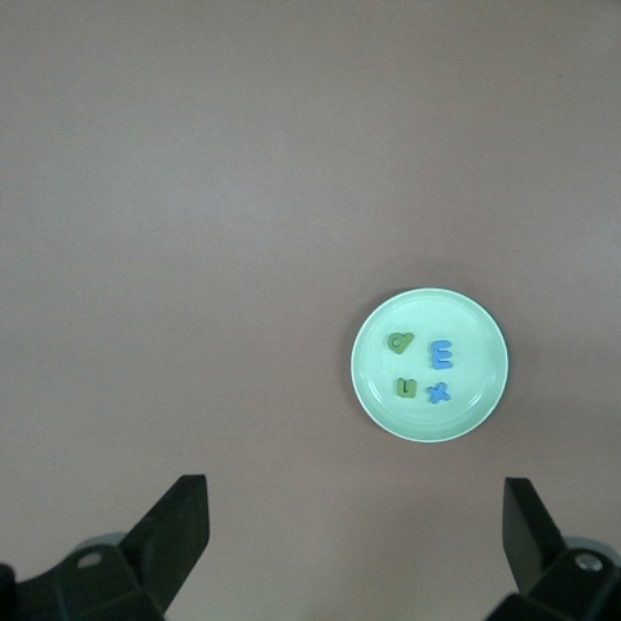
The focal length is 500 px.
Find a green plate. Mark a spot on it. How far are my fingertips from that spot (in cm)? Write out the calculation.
Where the fingertips would meet: pixel (355, 505), depth ≈ 16.4 cm
Green plate: pixel (430, 361), depth ≈ 66.2 cm
Ahead = object depth - fingertip depth = 66.2 - 16.4 = 49.8 cm
Right of the fingertips ≈ 6.7 cm
Down from the fingertips ≈ -0.2 cm
Straight-line distance = √(ahead² + right² + down²) = √(49.8² + 6.7² + (-0.2)²) = 50.2 cm
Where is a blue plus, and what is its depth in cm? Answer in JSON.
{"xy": [439, 393], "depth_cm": 66.0}
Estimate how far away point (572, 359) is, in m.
0.668
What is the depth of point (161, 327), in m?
0.659
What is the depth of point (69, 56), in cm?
61.9
